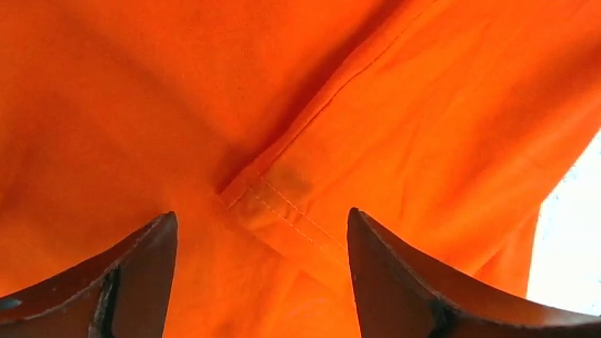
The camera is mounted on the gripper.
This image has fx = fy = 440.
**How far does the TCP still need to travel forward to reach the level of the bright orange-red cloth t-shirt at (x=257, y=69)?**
3.7 cm

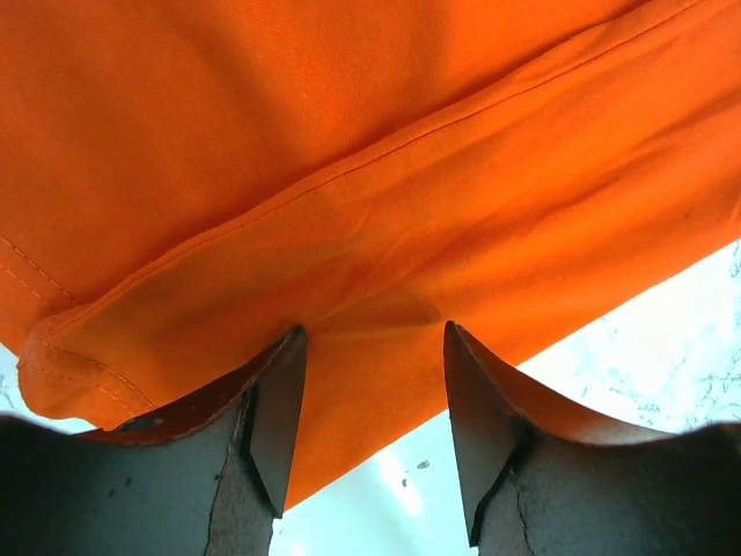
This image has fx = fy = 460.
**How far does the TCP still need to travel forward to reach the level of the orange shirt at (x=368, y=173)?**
2.7 cm

